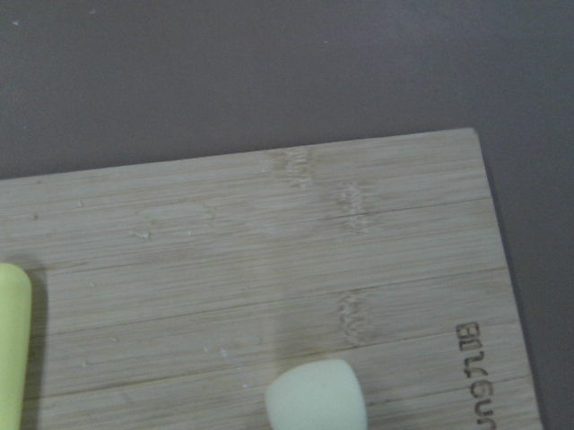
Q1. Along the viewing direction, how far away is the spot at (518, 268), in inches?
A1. 7.6 in.

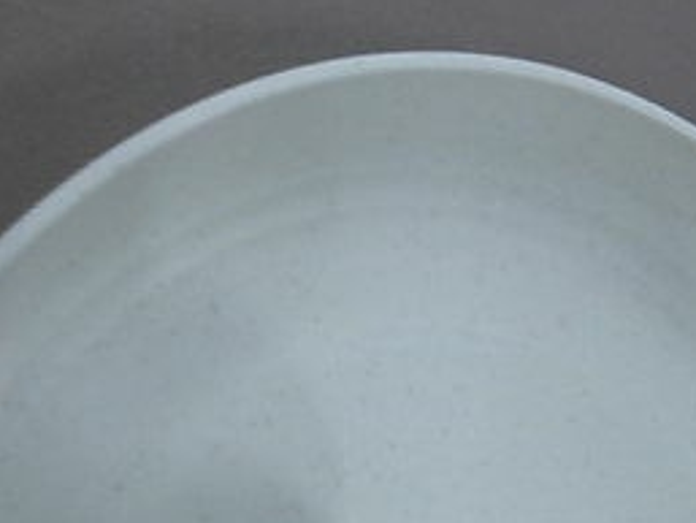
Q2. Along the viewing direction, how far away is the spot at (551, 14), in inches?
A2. 9.1 in.

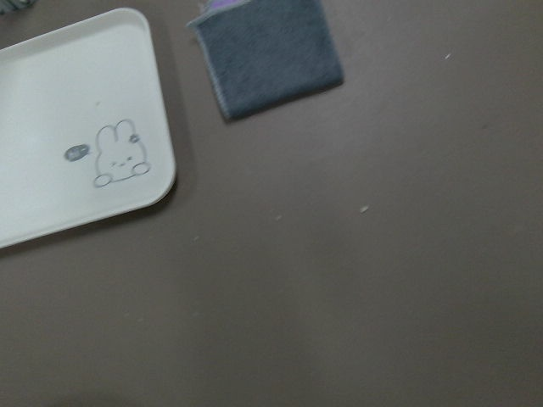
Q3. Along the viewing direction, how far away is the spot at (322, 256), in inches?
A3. 13.5 in.

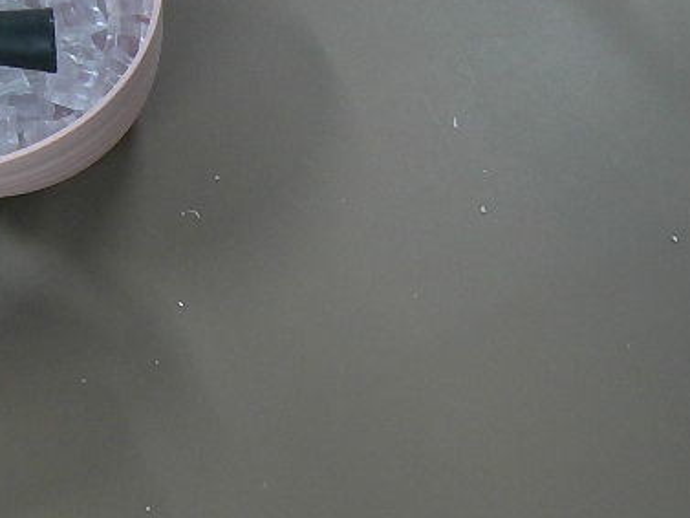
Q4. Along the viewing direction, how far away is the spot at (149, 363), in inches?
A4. 18.2 in.

